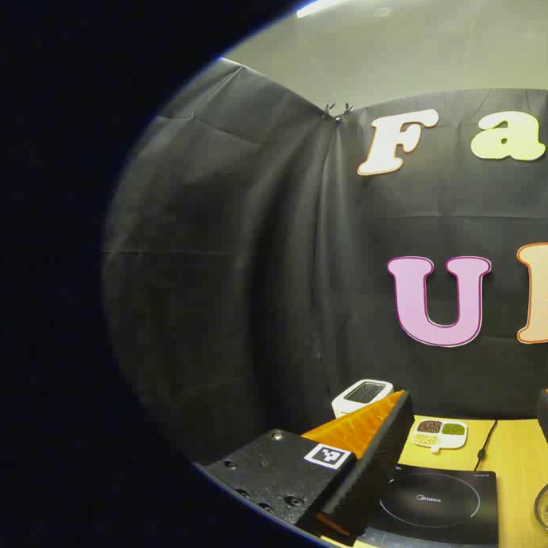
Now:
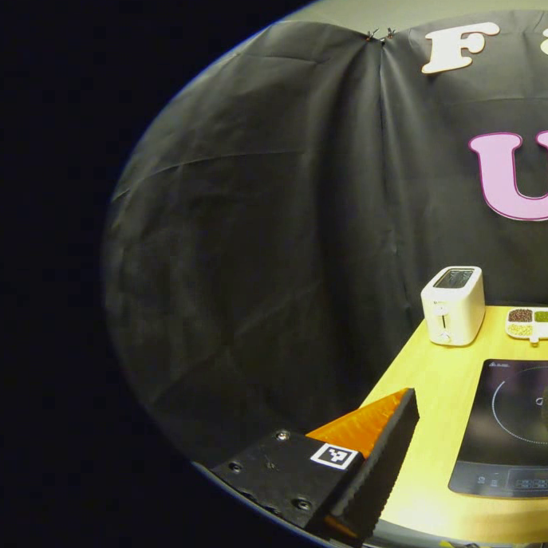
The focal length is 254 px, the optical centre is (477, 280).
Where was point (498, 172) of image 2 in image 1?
[411, 298]
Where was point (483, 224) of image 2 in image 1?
[399, 342]
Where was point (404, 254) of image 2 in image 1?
[326, 361]
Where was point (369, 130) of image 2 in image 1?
[305, 235]
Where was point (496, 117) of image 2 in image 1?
[413, 237]
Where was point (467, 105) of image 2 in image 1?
[388, 220]
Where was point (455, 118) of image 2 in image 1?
[378, 233]
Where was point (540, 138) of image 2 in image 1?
[450, 265]
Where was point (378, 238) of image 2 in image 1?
[305, 341]
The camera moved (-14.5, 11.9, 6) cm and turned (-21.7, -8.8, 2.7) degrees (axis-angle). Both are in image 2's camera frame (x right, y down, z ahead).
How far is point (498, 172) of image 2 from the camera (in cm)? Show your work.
Match in image 1: (411, 298)
Lens distortion: too large to triangulate
Depth ≈ 63.2 cm
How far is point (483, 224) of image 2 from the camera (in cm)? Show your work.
Match in image 1: (399, 342)
Lens distortion: too large to triangulate
Depth ≈ 71.0 cm
